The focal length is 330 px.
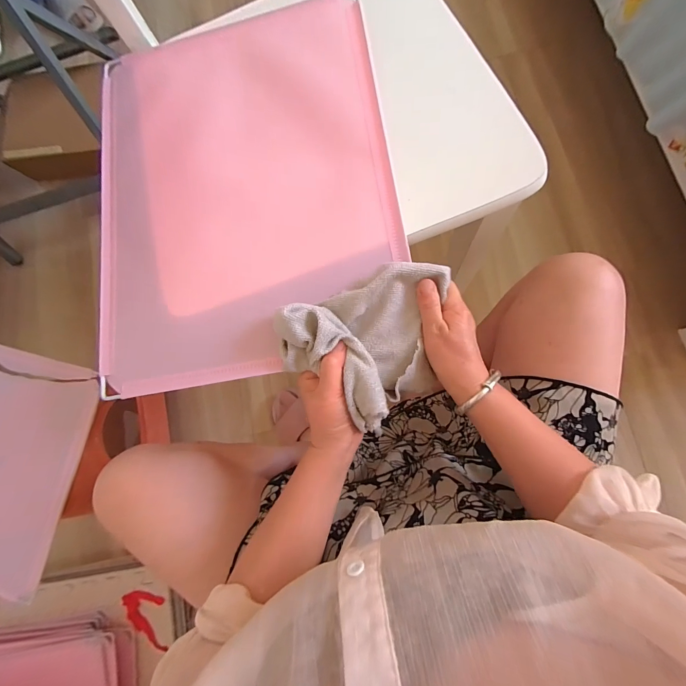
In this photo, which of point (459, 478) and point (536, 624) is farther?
point (459, 478)

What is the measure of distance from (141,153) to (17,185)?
1226 millimetres

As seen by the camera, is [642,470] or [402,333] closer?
[402,333]

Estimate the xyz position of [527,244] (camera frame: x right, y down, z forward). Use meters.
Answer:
(0.431, -0.230, 0.743)

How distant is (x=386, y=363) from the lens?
0.31 metres

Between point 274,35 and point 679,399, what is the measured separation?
966 millimetres

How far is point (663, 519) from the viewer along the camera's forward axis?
243mm

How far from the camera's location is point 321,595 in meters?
0.20

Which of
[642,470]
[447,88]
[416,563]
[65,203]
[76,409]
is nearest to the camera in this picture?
[416,563]

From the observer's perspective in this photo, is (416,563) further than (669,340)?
No

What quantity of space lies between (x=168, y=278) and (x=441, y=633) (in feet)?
1.25

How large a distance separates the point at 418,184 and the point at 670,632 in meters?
0.36

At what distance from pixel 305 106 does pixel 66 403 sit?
1.860 ft

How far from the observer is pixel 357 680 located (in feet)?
0.53

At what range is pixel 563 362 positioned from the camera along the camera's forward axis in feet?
1.12

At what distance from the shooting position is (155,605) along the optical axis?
703mm

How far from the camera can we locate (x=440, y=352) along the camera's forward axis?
0.957ft

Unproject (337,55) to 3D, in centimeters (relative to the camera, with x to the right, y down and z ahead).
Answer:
(-0.6, -33.7, 37.9)

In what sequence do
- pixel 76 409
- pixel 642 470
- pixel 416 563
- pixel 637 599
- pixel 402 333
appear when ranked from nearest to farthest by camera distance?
pixel 637 599, pixel 416 563, pixel 402 333, pixel 76 409, pixel 642 470

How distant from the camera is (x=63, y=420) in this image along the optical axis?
1.776 ft

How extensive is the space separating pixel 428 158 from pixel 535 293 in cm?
19.5

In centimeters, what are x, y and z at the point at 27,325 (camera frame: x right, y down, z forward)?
(-86.4, -5.0, 94.0)

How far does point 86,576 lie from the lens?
75.7cm
